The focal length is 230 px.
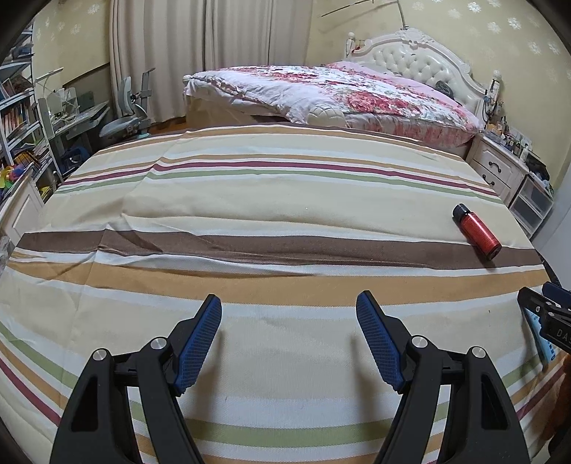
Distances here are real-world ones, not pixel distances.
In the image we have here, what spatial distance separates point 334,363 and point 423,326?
0.068m

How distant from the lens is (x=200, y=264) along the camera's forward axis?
0.500 feet

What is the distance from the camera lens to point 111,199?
205 millimetres

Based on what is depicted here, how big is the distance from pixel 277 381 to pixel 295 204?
147 mm

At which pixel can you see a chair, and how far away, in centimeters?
(118, 125), 140.1 centimeters

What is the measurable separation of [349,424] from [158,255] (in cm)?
17.3

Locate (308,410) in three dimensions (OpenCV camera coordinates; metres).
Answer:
(0.012, 0.093, 0.090)

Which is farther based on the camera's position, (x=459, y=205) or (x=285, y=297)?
(x=459, y=205)

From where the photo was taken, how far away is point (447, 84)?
4.375 feet

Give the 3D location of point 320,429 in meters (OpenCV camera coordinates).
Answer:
(0.018, 0.102, 0.082)

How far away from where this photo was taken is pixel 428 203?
219mm

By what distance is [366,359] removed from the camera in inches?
4.34

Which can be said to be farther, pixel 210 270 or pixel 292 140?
pixel 292 140

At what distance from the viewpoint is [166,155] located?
0.906ft

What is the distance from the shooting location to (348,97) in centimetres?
55.8

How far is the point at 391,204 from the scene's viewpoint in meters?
0.211

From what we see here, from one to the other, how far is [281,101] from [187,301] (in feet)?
1.882

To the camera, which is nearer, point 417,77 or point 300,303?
point 300,303
